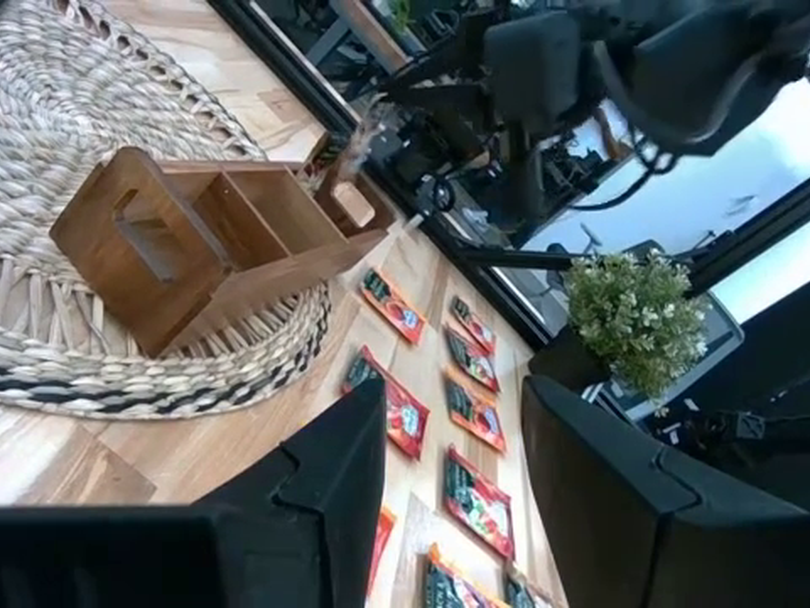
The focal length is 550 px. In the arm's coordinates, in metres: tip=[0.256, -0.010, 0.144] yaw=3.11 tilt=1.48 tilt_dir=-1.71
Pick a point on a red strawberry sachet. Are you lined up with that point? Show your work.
Red strawberry sachet: pixel (407, 412)
Spot straight below the gripper: below the image
Gap right in the image ≈ 0.133 m
Gap up in the image ≈ 0.236 m
Image right, in the arm's axes = (cos(yaw), sin(yaw)) = (cos(3.11), sin(3.11)) = (-1.000, 0.032)
Image up, in the arm's axes = (-sin(yaw), cos(yaw)) = (-0.032, -1.000)
Move = gap right × image right + gap up × image up = 0.133 × (-1.000, 0.032) + 0.236 × (-0.032, -1.000) = (-0.141, -0.232) m
New position = tip + move = (0.256, -0.010) + (-0.141, -0.232) = (0.115, -0.242) m
Distance to move = √((-0.141)² + (-0.232)²) = 0.271 m
Lined up (within 0.02 m)? 0.271 ≥ 0.02, so no
